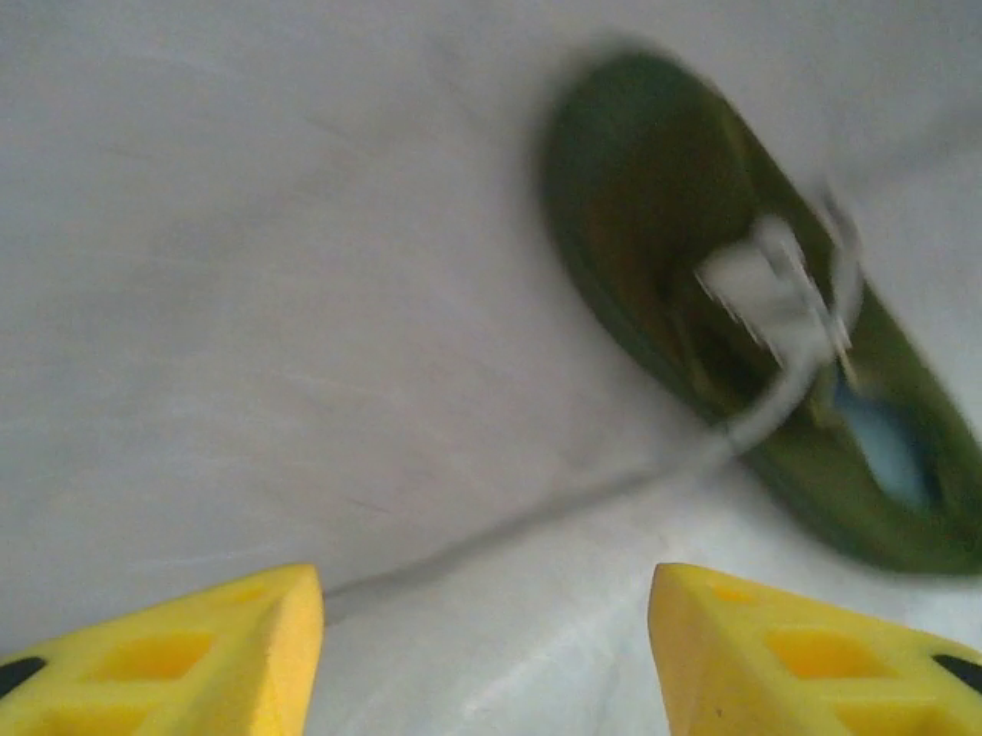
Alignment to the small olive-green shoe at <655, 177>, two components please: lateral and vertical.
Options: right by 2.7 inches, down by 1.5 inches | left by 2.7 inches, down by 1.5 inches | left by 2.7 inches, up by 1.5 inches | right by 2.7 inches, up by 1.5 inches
right by 2.7 inches, up by 1.5 inches
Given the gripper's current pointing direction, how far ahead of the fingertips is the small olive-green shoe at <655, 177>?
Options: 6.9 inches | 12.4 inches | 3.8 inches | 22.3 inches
6.9 inches
